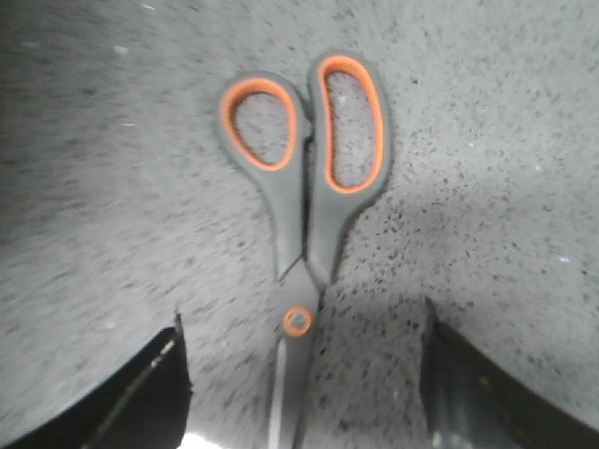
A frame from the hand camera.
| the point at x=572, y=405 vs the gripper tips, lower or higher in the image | lower |
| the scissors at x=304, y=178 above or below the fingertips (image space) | above |
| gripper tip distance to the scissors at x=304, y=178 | 10.2 centimeters |
